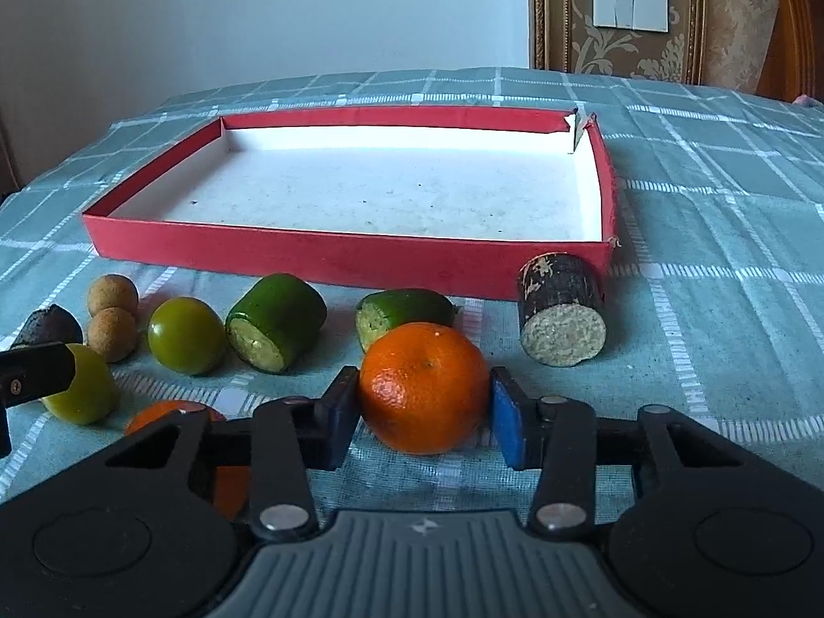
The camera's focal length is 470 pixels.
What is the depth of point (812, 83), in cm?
76.4
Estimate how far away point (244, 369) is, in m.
0.187
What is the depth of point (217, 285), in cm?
24.1
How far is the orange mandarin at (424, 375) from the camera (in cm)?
13.4
